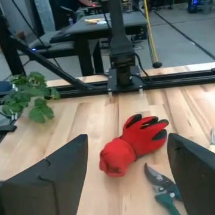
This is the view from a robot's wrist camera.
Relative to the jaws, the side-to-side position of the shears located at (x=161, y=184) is 82 mm to the right.
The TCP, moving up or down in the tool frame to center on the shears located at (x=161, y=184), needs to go 198 mm down.
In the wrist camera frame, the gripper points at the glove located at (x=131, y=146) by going down.
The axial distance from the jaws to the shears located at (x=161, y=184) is 184 mm.
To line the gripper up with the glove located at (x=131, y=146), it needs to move 33 mm to the right.
